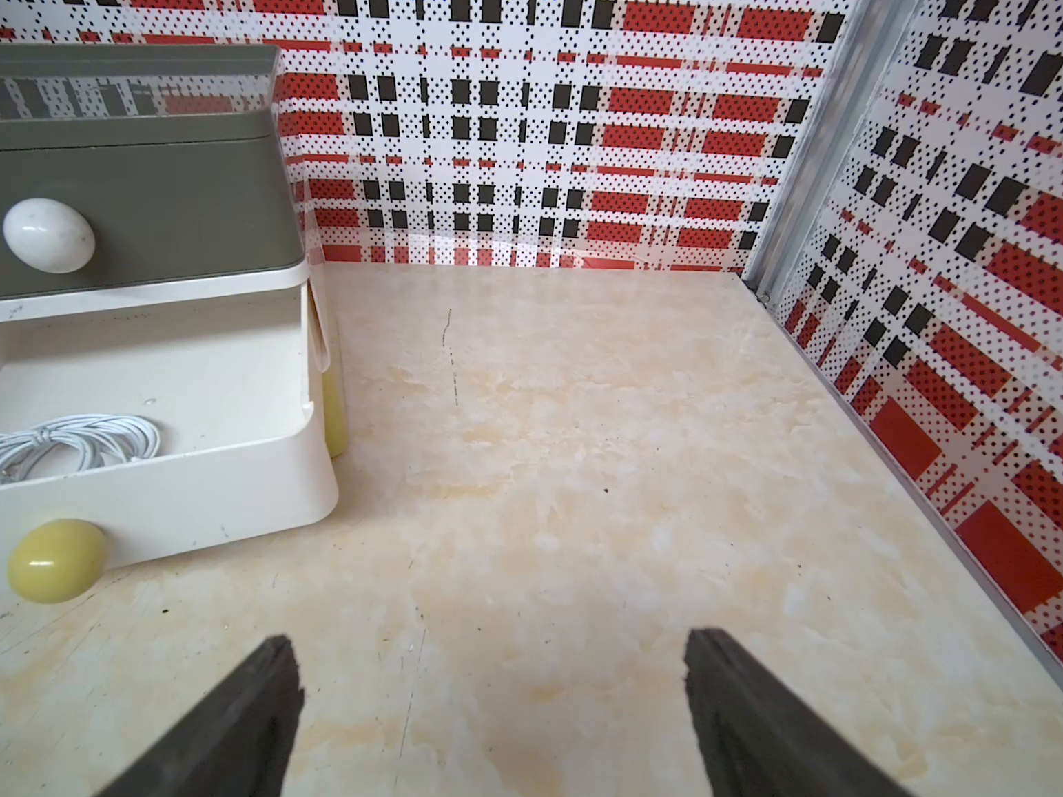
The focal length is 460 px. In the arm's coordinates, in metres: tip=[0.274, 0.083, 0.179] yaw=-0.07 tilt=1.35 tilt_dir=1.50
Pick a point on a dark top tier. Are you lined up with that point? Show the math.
Dark top tier: pixel (167, 206)
Spot straight below the gripper: below the image
Error right in the image ~ -0.155 m
Error up in the image ~ 0.182 m
Image right, in the arm's axes = (cos(yaw), sin(yaw)) = (cos(-0.07), sin(-0.07)) = (0.998, -0.070)
Image up, in the arm's axes = (-sin(yaw), cos(yaw)) = (0.070, 0.998)
Move = error right * image right + error up * image up = -0.155 * (0.998, -0.070) + 0.182 * (0.070, 0.998) = (-0.142, 0.192) m
Target = tip + move = (0.274, 0.083) + (-0.142, 0.192) = (0.132, 0.275) m
Length of the move = sqrt((-0.142)**2 + 0.192**2) = 0.239 m
Lined up (within 0.02 m)? 0.239 >= 0.02, so no
